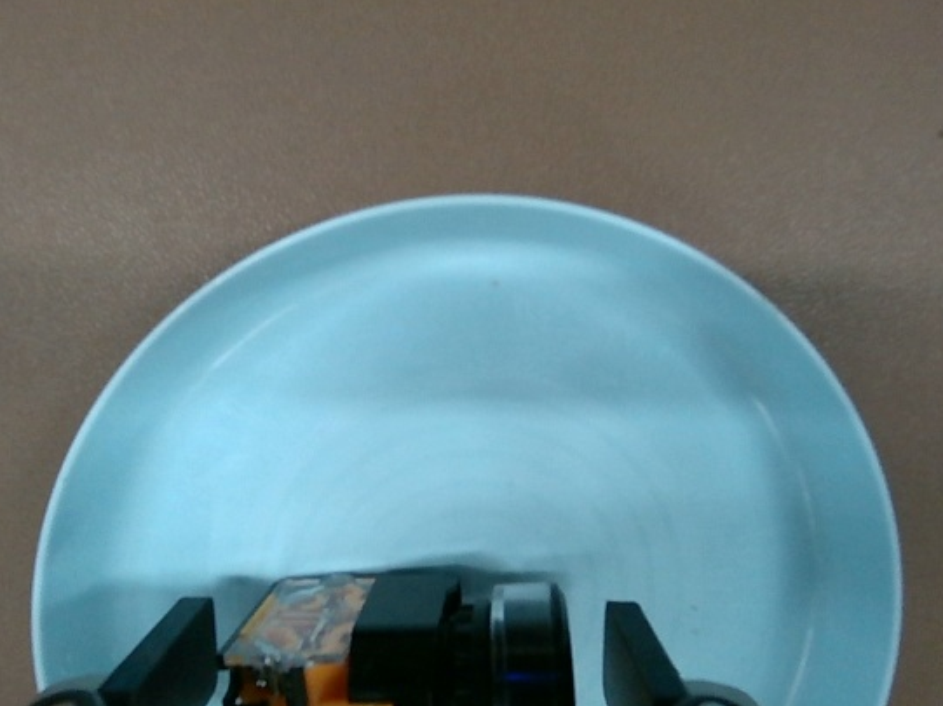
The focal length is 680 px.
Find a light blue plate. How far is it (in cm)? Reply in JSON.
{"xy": [509, 384], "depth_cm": 14.9}
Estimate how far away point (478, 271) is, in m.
0.143
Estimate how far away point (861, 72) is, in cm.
15.4
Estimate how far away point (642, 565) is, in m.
0.158
